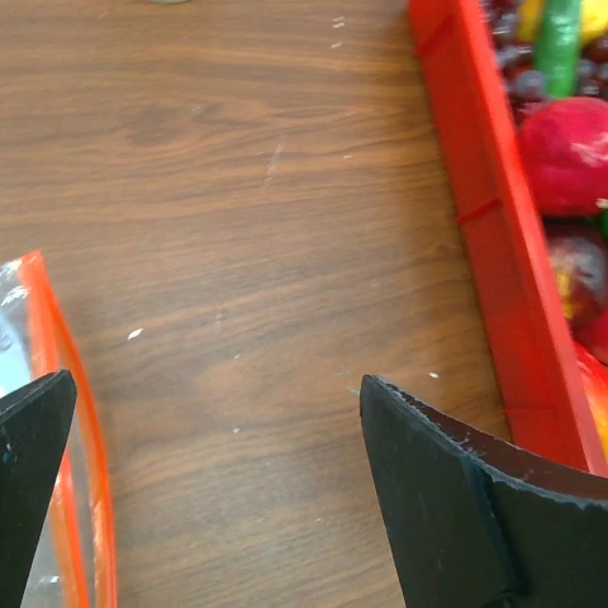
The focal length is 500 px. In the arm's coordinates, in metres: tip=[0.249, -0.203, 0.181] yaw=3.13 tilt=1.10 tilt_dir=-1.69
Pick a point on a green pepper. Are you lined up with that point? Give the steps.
Green pepper: pixel (556, 53)
Spot straight below the gripper: (166, 412)
Error right in the picture ≈ 0.279 m
Error up in the picture ≈ 0.269 m
Picture right, in the arm's axes = (cos(yaw), sin(yaw)) = (cos(3.13), sin(3.13)) = (-1.000, 0.012)
Picture up, in the arm's axes = (-sin(yaw), cos(yaw)) = (-0.012, -1.000)
Move = error right * picture right + error up * picture up = 0.279 * (-1.000, 0.012) + 0.269 * (-0.012, -1.000) = (-0.282, -0.266) m
Goal = tip + move = (0.249, -0.203) + (-0.282, -0.266) = (-0.033, -0.469) m
Length of the move = sqrt((-0.282)^2 + (-0.266)^2) = 0.388 m
Lined up (within 0.02 m)? 0.388 >= 0.02, so no
